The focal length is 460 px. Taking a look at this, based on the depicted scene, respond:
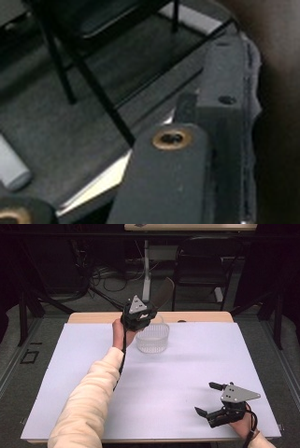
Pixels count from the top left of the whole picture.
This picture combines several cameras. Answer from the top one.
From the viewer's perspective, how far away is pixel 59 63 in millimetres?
1288

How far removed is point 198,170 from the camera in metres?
0.068

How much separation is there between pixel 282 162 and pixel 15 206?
0.054 meters

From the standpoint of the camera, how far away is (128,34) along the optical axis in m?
1.668

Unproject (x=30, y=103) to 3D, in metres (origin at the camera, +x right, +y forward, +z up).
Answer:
(-0.371, 1.598, 0.032)

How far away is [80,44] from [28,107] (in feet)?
2.098

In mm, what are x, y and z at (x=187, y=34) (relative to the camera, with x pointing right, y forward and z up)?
(129, 1544, 263)

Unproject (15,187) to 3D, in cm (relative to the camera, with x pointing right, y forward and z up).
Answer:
(-33.9, 133.2, -19.5)

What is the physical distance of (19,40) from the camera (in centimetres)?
192.4

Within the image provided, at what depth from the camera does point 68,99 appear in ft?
4.909

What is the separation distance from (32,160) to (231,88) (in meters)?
1.360

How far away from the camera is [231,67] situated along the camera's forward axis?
89 millimetres

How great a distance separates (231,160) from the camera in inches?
3.19

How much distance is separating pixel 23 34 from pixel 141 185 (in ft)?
6.452

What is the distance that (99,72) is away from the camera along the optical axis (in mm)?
1555

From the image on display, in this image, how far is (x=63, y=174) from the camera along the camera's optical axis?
1311 millimetres
